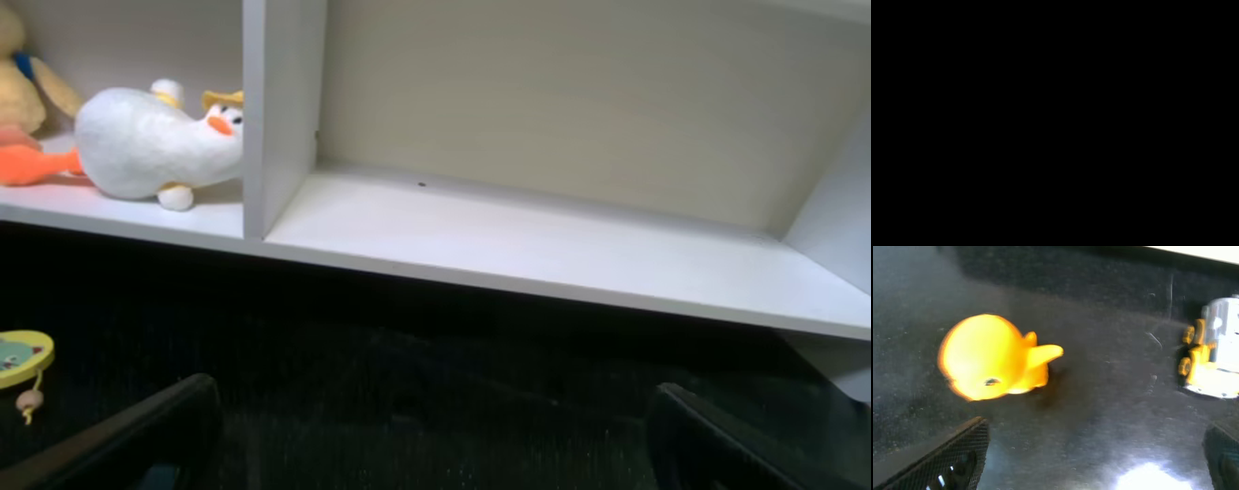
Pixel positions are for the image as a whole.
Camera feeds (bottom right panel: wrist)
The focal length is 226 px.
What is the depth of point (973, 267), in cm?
35.2
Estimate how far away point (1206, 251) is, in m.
0.230
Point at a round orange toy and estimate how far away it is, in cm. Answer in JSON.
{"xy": [993, 365], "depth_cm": 16.8}
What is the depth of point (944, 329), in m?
0.323
